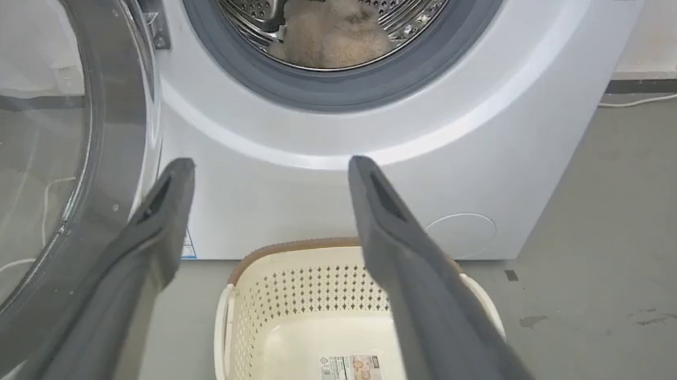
need distance the surface at (348, 296) to the surface at (472, 126)

303 mm

Depth reading at the surface at (645, 106)?

1109 mm

I'd like the distance from the camera to the surface at (322, 143).

520 mm

Checking: how far is the surface at (645, 106) from the surface at (610, 369)?

803 mm

Please give distance of the surface at (357, 341) from the surface at (657, 54).

1092 mm

So how far away from us is the surface at (472, 126) in this picture?

501 mm

Which is nearer in depth, the surface at (610, 369) or the surface at (657, 54)?

the surface at (610, 369)

What's the camera's distance to the surface at (348, 296)?

617 mm

